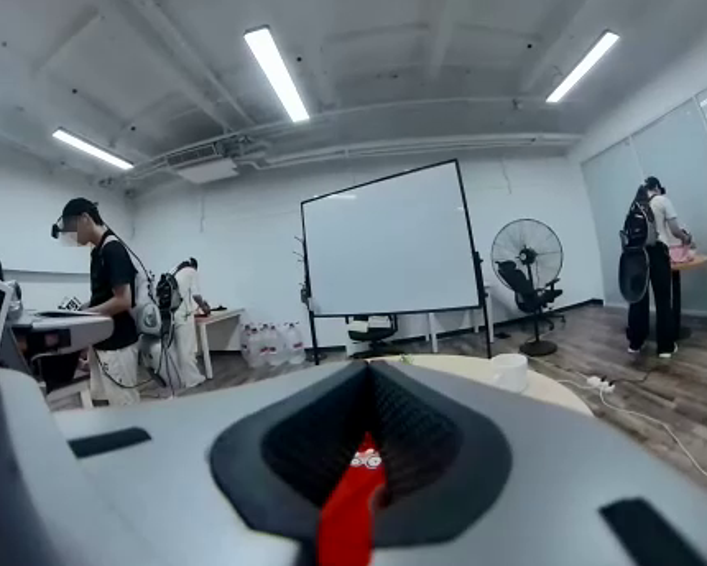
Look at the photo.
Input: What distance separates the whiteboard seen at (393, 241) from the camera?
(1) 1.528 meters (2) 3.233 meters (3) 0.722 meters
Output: (1) 1.528 meters
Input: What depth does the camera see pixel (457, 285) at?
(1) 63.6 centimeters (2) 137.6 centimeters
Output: (2) 137.6 centimeters
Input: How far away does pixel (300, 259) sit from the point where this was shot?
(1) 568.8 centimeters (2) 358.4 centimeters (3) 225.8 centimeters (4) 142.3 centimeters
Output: (2) 358.4 centimeters
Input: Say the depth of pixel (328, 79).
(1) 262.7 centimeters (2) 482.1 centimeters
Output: (1) 262.7 centimeters
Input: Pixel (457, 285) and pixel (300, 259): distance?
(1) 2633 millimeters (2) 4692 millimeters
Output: (1) 2633 millimeters
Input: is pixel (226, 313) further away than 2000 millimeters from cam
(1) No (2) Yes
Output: (2) Yes
